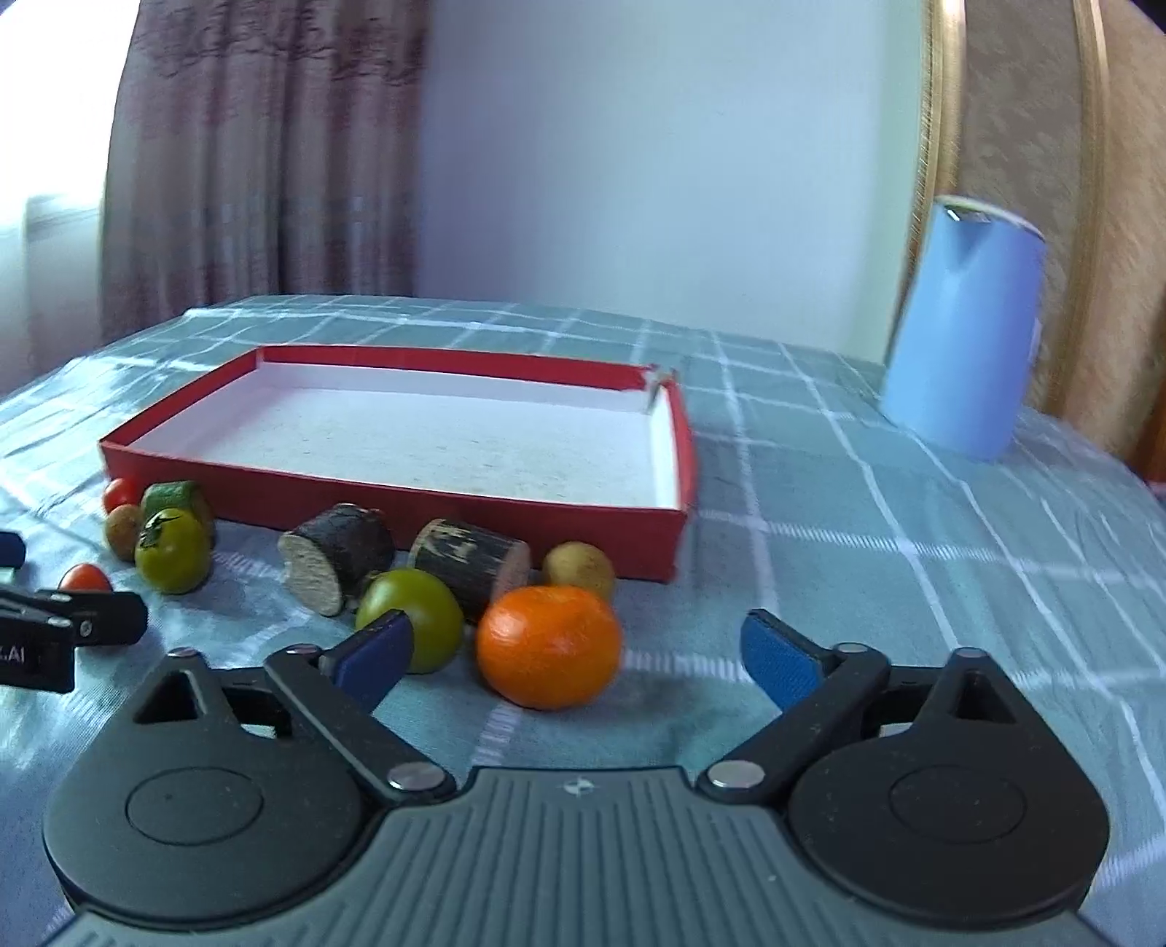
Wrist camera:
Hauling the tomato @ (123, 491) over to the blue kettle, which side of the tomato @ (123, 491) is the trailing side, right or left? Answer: left
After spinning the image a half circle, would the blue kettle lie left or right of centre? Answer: left
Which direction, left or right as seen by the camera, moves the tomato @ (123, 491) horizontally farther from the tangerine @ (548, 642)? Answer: left
